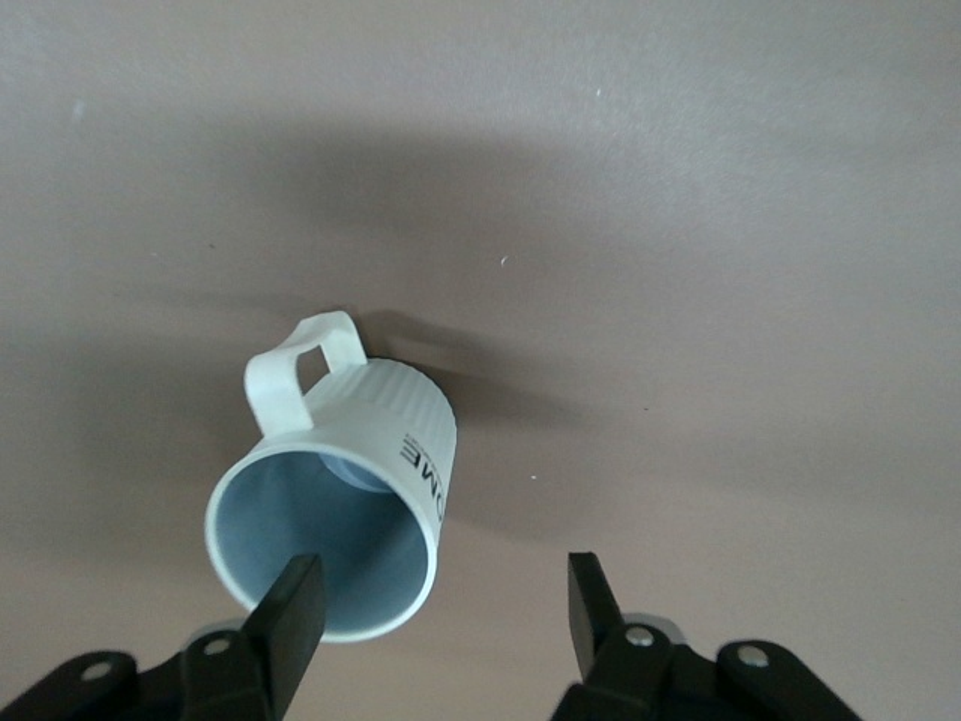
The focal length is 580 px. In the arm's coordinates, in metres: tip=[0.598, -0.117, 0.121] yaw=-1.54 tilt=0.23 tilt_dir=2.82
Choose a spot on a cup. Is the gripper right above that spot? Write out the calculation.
Cup: at (338, 496)
Where the gripper would land: (480, 399)
Error right in the picture ≈ -0.067 m
Error up in the picture ≈ -0.042 m
Picture right, in the arm's axes = (cos(yaw), sin(yaw)) = (cos(-1.54), sin(-1.54)) = (0.031, -1.000)
Picture up, in the arm's axes = (-sin(yaw), cos(yaw)) = (1.000, 0.031)
Move = error right × picture right + error up × picture up = -0.067 × (0.031, -1.000) + (-0.042) × (1.000, 0.031) = (-0.044, 0.066) m
Goal = tip + move = (0.598, -0.117) + (-0.044, 0.066) = (0.554, -0.051) m
Length of the move = √((-0.044)² + 0.066²) = 0.079 m
Lined up (within 0.02 m)? 0.079 ≥ 0.02, so no
